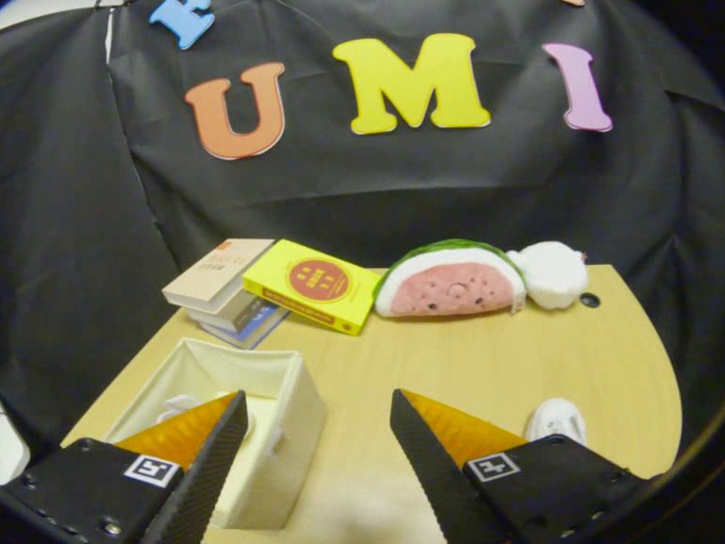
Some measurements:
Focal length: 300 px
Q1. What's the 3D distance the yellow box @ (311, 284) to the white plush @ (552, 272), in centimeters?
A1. About 48.2 centimeters, straight-line.

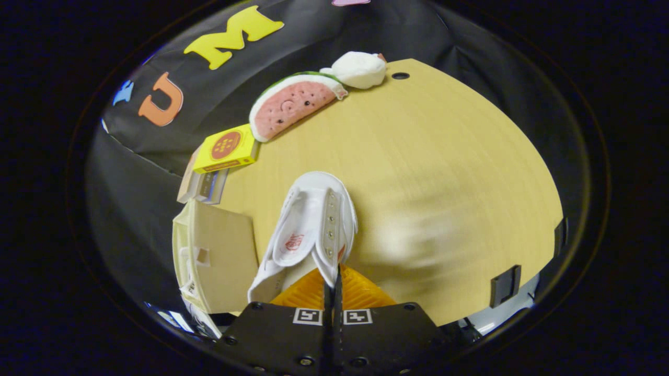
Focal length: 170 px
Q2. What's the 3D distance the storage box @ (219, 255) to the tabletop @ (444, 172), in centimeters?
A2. About 45.7 centimeters, straight-line.

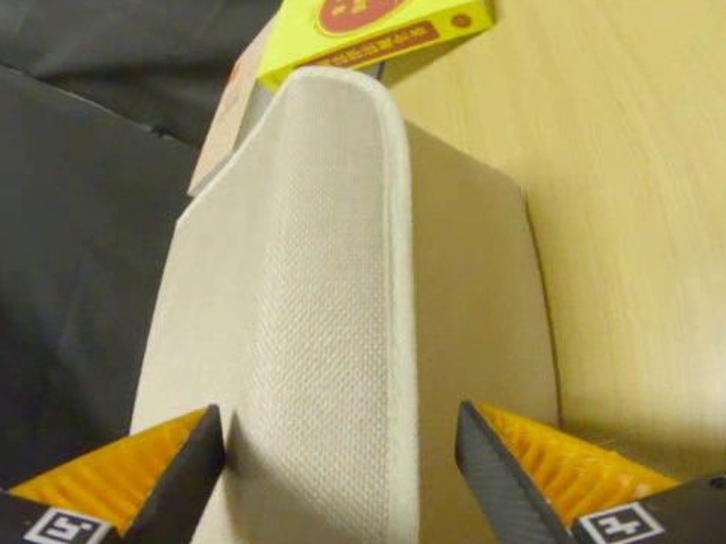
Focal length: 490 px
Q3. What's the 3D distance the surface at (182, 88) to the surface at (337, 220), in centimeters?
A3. About 90.7 centimeters, straight-line.

